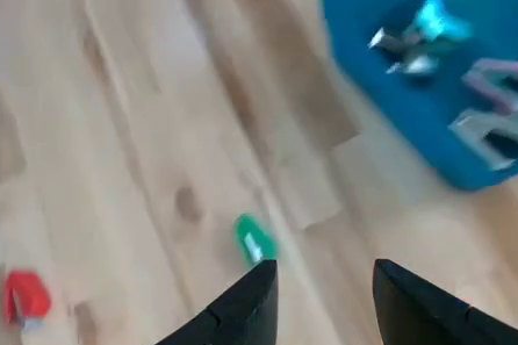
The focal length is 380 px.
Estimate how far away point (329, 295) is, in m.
0.277
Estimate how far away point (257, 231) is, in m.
0.278
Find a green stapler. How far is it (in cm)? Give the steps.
Location: (254, 237)
Opposite edges: (240, 244), (269, 233)
Span in the image = √((269 − 240)² + (244 − 233)²) = 31 px
True span ≈ 2.3 cm
Distance = focal length × true span / span in the image = 380 × 2.3 / 31 = 28.2 cm
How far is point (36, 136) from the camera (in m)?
0.331
